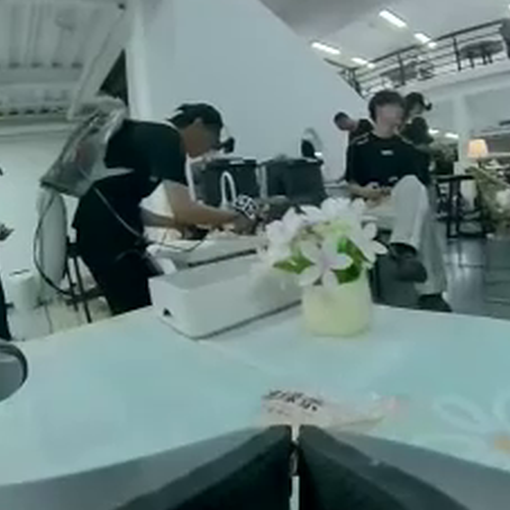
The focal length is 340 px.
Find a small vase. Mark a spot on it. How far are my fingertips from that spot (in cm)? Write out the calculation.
Where the fingertips would meet: pixel (273, 426), depth ≈ 10.7 cm
Small vase: pixel (333, 311), depth ≈ 46.8 cm
Forward = object depth − fingertip depth = 46.8 − 10.7 = 36.1 cm
Right of the fingertips ≈ 6.1 cm
Down from the fingertips ≈ 0.9 cm
Distance = √(forward² + right² + down²) = √(36.1² + 6.1² + 0.9²) = 36.6 cm
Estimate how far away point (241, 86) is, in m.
3.271
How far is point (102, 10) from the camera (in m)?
2.320
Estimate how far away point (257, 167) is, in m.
2.942
